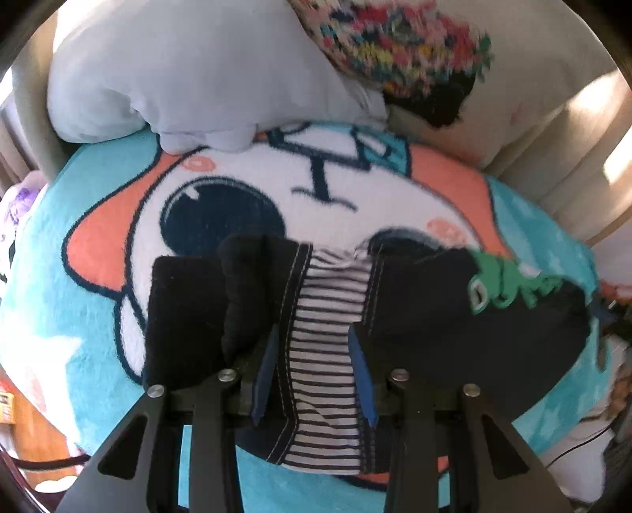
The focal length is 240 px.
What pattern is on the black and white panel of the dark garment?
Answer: Thin stripes
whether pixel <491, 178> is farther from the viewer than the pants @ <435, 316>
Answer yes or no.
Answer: yes
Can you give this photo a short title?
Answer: Gripper over clothing on a cartoon cushion
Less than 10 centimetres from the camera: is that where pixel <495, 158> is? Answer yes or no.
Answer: no
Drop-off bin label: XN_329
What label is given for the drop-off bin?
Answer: XN_329
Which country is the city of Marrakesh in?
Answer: Marrakesh is in Morocco.
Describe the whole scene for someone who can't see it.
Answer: A dark gripper reaches over a folded black garment with a black and white panel and a green figure on it. The garment lies on a plush blue surface printed with a white and orange cartoon animal face. Behind it are a plain pale pillow and another with a colourful flower design, with a light curtain at the side.
